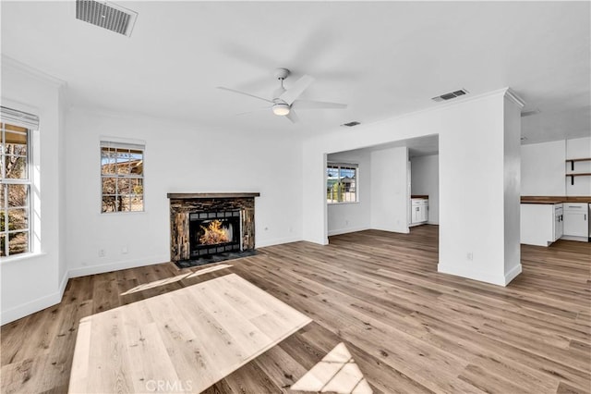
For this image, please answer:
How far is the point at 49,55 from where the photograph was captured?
2557 millimetres

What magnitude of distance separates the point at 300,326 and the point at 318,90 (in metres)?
2.79

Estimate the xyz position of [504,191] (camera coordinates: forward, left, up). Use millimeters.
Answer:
(3570, -2812, 68)

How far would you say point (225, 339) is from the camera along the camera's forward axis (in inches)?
92.0

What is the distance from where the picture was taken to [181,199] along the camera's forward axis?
5000 millimetres

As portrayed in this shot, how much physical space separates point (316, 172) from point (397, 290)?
3.74 m

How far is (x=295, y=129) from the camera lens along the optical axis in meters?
5.61

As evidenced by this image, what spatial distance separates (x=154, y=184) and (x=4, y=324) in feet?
8.63

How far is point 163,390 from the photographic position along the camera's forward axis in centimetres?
173

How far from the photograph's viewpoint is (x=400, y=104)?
13.2 feet

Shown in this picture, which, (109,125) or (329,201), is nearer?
(109,125)

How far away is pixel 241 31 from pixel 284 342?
2.64 meters

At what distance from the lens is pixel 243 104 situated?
395cm

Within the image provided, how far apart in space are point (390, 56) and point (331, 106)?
2.68 ft

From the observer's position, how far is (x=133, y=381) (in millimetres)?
1811

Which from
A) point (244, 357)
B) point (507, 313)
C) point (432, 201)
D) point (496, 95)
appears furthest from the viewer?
point (432, 201)

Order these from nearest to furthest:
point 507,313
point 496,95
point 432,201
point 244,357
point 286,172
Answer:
point 244,357
point 507,313
point 496,95
point 286,172
point 432,201

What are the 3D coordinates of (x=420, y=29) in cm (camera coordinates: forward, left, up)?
(217, -102, 137)

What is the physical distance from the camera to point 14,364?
6.57 ft

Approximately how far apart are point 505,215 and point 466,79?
6.18 feet

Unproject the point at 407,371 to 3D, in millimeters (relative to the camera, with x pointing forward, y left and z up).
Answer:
(1906, -805, -1250)

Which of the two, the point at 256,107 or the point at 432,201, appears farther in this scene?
the point at 432,201
